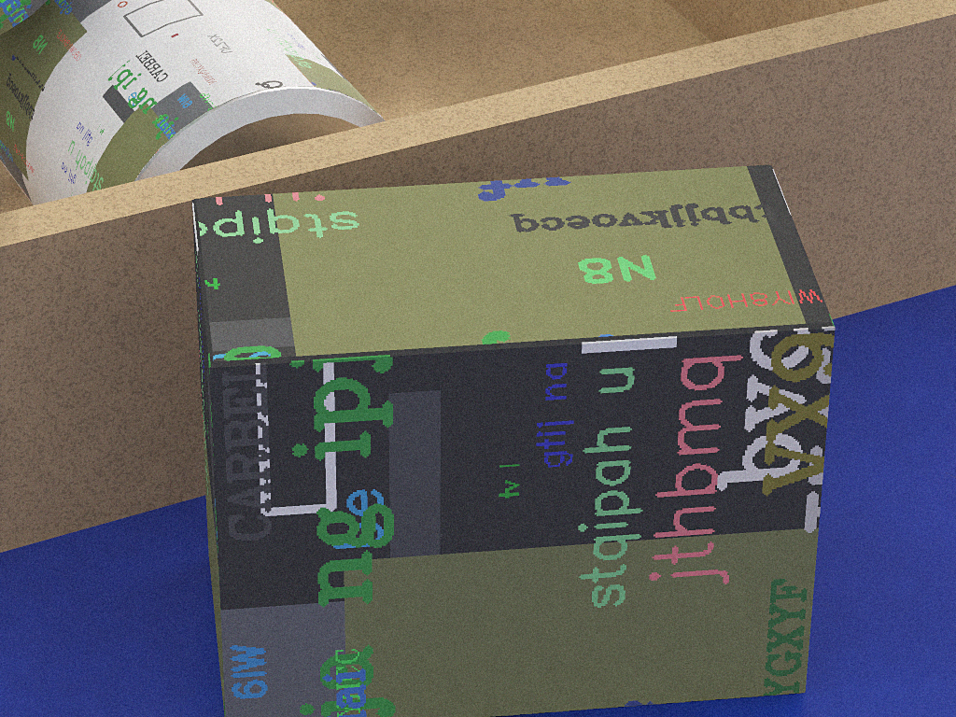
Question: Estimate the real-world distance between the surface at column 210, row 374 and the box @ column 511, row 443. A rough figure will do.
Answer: That's roughly 2 in.

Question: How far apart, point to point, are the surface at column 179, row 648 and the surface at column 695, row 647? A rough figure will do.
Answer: Roughly 4 in in a straight line.

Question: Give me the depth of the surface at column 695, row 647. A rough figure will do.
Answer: Close to 26 in.

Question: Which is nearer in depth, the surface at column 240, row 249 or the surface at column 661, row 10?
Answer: The surface at column 240, row 249 sits closer.

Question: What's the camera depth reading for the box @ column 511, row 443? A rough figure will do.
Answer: Somewhere near 24 in.

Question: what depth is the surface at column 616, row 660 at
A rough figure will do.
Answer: The camera is 26 in from the surface at column 616, row 660.

